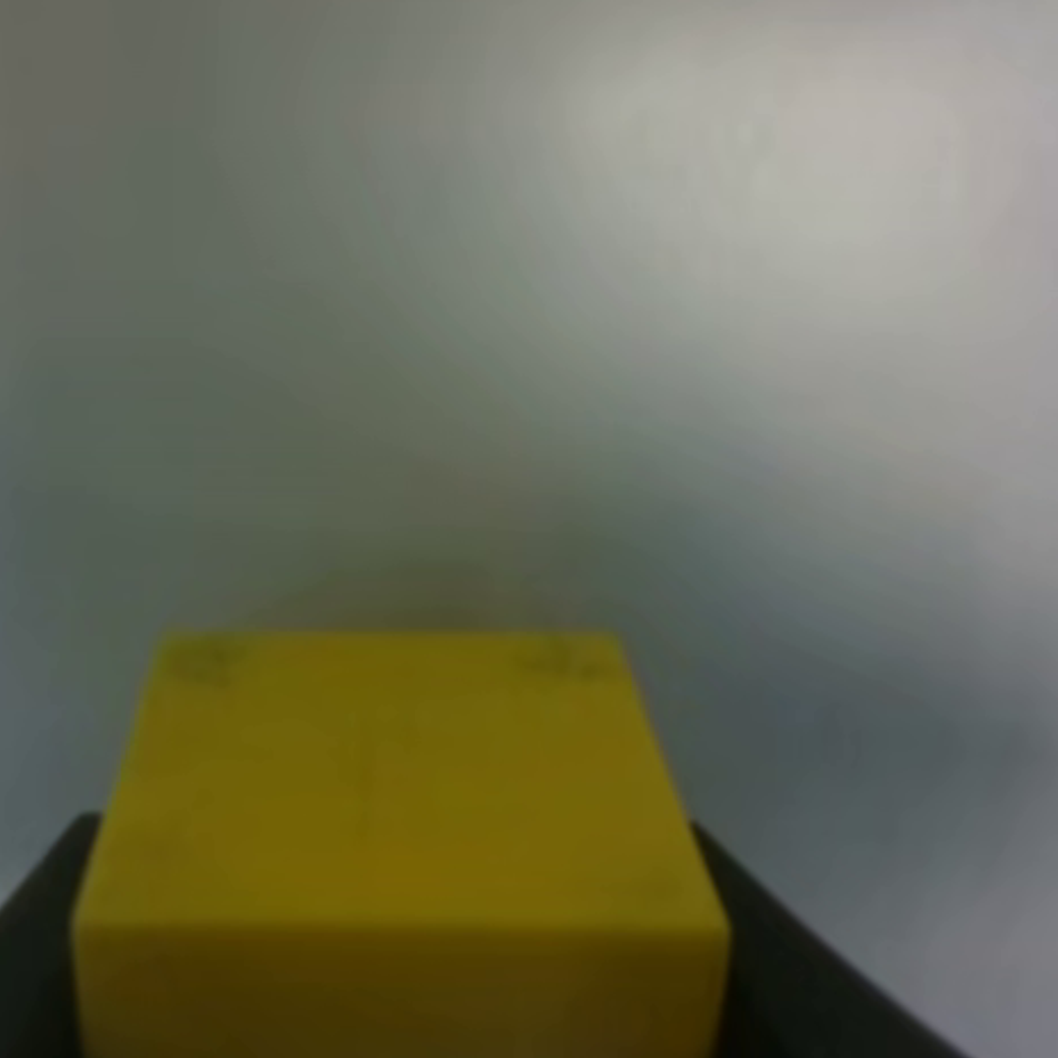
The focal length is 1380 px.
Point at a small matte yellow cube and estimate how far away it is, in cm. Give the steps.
Pixel: (397, 869)
Edge pixels: (92, 852), (698, 852)
Size in pixels = 698 - 92 = 606 px
True size ~ 4.5 cm
Depth = focal length * true size / size in pixels = 1380 * 4.5 / 606 = 10.2 cm
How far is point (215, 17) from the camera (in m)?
0.13
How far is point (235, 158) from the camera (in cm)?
13.3
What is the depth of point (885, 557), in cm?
14.4
